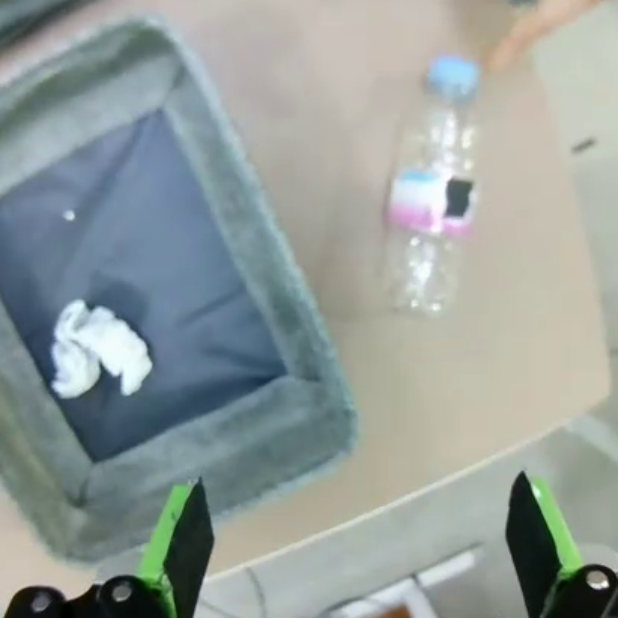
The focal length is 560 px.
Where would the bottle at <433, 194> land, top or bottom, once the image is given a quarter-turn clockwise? bottom
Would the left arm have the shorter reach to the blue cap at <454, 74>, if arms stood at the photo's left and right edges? no
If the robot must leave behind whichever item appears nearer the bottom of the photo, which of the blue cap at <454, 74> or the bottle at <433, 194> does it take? the blue cap
